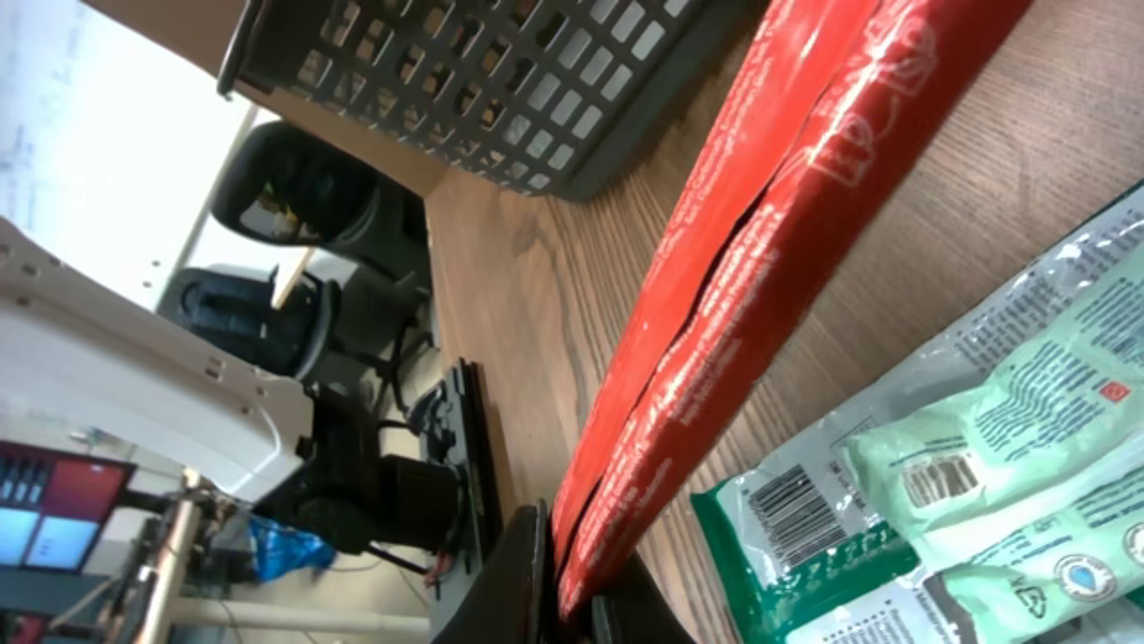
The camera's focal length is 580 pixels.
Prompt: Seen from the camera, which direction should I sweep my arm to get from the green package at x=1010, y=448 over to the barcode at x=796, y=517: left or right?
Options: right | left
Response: left

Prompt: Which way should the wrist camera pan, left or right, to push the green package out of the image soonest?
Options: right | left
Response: left

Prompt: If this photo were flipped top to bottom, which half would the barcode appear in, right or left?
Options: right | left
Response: right

